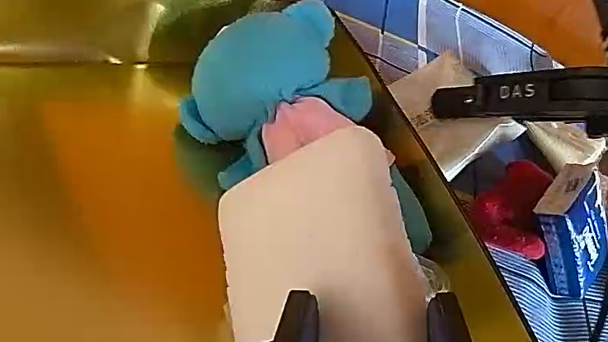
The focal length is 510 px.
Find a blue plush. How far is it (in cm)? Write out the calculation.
Pixel: (266, 59)
Edges: (185, 128), (327, 55)
Apparent size = sqrt((327 - 185)^2 + (128 - 55)^2) = 160 px
Real size ≈ 8.3 cm
Depth = focal length * real size / apparent size = 510 * 8.3 / 160 = 26.5 cm
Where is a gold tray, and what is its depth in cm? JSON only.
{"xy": [13, 264], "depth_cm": 17.5}
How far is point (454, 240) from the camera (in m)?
0.236
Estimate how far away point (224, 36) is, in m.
0.243
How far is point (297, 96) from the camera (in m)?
0.249
